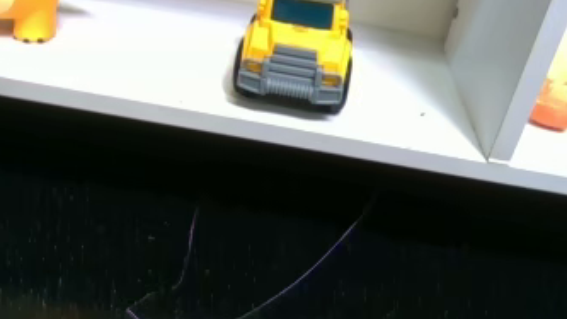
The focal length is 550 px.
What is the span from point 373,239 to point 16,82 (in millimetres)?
239

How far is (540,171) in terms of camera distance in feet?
0.980

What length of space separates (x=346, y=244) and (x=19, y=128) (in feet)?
0.871

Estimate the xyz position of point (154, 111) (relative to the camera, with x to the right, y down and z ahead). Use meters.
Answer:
(-0.070, -0.025, 0.302)

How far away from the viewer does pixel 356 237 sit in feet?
1.233

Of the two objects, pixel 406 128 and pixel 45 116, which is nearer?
pixel 406 128

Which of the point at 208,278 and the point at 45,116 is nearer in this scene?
the point at 208,278

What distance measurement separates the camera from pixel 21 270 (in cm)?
30.6

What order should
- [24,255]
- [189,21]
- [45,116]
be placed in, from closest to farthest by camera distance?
[24,255]
[189,21]
[45,116]

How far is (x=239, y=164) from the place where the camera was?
0.431 meters

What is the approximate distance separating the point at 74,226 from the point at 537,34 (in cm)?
28.4

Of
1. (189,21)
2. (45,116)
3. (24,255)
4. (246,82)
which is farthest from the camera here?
(45,116)

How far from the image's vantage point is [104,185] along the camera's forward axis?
1.265 feet

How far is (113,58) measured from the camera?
0.338 m

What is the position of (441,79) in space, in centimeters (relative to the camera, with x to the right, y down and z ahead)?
(10.9, -5.5, 38.3)

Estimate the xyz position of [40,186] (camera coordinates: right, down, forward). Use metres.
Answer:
(-0.163, 0.019, 0.373)

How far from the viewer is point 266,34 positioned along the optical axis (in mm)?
290

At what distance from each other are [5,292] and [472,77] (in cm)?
30.0

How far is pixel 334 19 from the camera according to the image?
0.298 m

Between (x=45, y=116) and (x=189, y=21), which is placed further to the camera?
(x=45, y=116)

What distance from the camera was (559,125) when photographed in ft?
1.117

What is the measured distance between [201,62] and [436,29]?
0.204 meters

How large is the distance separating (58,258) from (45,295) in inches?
1.19
